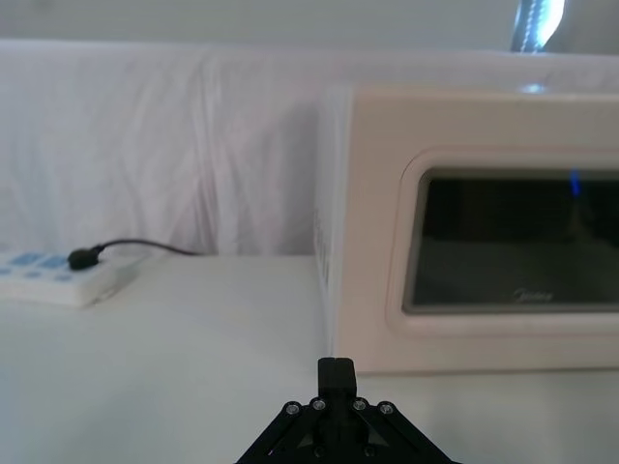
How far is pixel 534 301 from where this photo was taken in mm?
325

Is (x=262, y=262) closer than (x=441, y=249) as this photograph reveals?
No

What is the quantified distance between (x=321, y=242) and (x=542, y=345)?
247 mm

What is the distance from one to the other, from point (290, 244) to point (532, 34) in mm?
662

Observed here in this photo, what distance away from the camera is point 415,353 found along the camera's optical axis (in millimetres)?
330

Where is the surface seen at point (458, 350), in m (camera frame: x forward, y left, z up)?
(0.331, -0.127, -0.103)

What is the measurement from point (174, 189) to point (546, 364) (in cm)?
54.1

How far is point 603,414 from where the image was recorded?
312mm

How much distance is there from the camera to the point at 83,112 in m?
0.567

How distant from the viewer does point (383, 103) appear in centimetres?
25.0

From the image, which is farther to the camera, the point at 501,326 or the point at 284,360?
the point at 284,360

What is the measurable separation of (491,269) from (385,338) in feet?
0.341

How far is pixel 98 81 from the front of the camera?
0.554m

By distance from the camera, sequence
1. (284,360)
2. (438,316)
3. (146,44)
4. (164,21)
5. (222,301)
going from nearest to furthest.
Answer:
(438,316) → (284,360) → (222,301) → (146,44) → (164,21)

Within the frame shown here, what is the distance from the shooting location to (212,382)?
0.339 metres

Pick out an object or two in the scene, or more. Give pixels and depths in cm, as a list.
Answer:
- white power strip (54, 275): 45.2 cm

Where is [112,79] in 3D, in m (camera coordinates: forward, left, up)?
(0.553, 0.291, 0.222)

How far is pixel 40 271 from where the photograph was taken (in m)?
0.459
